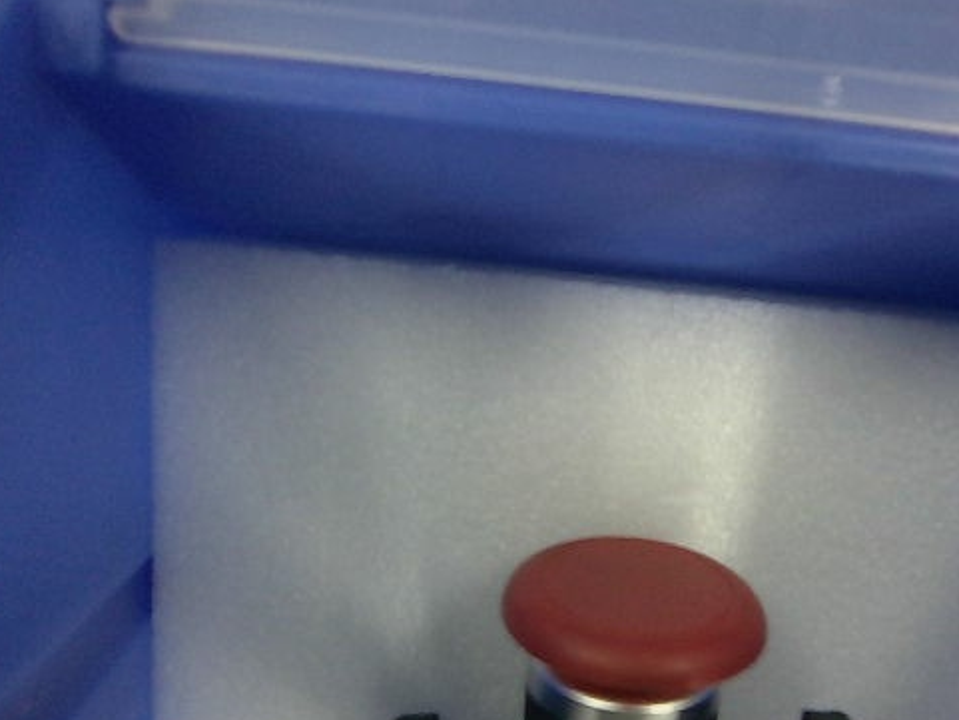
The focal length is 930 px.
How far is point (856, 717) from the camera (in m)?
0.169
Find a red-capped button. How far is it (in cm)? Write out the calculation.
Location: (637, 621)
Endpoints: (505, 619), (764, 619)
Span in the image = 764 - 505 = 259 px
Real span ≈ 3.9 cm
Distance = focal length × real span / span in the image = 930 × 3.9 / 259 = 14.0 cm
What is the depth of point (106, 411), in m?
0.132
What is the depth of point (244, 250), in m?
0.146
